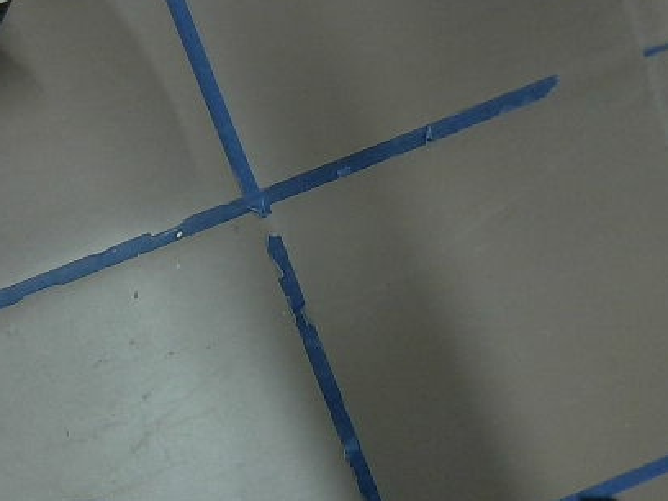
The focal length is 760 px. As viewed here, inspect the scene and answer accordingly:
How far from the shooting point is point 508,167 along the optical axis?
444 mm

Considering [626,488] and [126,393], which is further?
[626,488]

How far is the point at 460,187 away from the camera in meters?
0.44

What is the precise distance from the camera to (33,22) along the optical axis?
403mm

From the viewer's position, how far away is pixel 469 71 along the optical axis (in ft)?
1.43

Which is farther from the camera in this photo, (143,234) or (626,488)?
(626,488)

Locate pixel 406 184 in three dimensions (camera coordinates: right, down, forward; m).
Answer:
(0.042, -0.038, 0.439)

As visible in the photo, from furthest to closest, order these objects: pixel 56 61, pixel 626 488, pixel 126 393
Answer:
1. pixel 626 488
2. pixel 126 393
3. pixel 56 61

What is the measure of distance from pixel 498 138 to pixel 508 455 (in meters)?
0.19

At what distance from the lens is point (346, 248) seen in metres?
0.44

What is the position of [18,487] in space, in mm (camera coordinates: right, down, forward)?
(-184, 139, 433)

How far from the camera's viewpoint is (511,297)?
45.4 centimetres

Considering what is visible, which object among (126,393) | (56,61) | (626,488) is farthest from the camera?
(626,488)

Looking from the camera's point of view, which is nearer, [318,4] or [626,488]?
[318,4]

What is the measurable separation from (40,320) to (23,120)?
11.3cm

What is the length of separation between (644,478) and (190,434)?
0.28m

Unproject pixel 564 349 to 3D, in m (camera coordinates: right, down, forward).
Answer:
(0.136, 0.059, 0.462)

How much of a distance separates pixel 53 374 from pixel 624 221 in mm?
344

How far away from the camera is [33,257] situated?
1.373ft

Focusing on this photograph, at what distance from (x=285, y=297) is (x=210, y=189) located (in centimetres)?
7.6

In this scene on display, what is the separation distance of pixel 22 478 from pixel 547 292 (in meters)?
0.33

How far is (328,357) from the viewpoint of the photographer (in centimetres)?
44.5

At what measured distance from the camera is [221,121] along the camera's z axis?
0.42 metres
